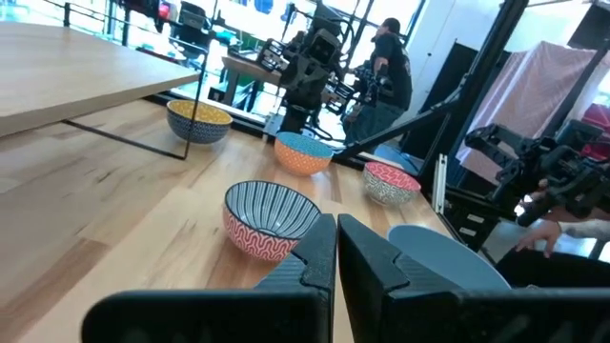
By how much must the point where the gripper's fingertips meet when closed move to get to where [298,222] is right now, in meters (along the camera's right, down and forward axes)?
(-0.022, 0.044, 0.296)

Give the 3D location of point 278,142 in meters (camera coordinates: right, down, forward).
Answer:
(-0.057, -0.064, 0.613)

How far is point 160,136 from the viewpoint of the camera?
58.1 centimetres

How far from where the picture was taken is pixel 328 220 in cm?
9.8

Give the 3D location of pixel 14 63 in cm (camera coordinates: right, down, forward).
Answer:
(-23.8, -9.0, 24.9)

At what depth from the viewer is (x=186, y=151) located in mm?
540

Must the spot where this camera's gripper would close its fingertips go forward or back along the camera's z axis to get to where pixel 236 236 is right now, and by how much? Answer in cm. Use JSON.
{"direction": "forward", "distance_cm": 22.4}

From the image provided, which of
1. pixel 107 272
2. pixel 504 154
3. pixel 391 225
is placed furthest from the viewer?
pixel 504 154

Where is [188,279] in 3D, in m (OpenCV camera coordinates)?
(-0.117, 0.103, 0.300)

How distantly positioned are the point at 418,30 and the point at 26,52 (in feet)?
12.07

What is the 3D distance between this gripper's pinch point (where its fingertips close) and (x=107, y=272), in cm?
26.4

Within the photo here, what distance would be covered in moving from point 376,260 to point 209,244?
32.0cm

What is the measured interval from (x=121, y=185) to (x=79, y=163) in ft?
0.24

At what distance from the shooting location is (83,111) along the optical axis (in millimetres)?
230

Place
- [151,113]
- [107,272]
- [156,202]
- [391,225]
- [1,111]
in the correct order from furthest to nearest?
1. [151,113]
2. [391,225]
3. [156,202]
4. [107,272]
5. [1,111]

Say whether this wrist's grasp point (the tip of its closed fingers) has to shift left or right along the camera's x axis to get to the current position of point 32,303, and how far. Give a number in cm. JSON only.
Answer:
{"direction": "left", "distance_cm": 21.8}

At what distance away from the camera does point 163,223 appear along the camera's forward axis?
362mm

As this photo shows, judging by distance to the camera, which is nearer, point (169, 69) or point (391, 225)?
point (169, 69)

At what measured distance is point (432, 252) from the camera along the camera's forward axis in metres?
0.42

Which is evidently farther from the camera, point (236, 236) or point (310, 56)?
point (310, 56)

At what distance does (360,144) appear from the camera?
772 mm

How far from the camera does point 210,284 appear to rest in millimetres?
305

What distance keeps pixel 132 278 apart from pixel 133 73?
0.713 ft

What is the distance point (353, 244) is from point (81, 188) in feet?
1.33

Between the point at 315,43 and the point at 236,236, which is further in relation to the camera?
the point at 315,43

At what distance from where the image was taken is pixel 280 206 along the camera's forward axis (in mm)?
423

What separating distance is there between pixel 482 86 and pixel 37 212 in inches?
32.62
